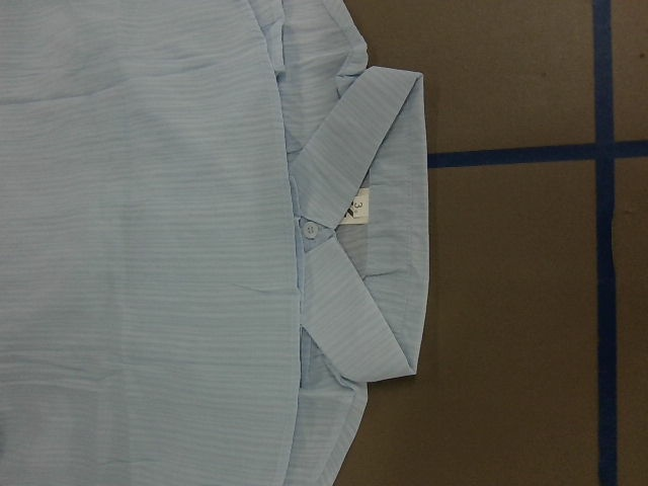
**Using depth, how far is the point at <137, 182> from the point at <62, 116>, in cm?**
It's about 11.4 centimetres.

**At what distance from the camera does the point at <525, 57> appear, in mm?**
I'd estimate 304 millimetres.

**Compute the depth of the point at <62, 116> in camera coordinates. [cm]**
42.9 centimetres, roughly.

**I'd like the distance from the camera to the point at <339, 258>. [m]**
About 0.329 metres from the camera.

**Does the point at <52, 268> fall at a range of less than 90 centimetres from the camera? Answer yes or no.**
yes

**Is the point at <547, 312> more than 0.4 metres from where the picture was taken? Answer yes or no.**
no

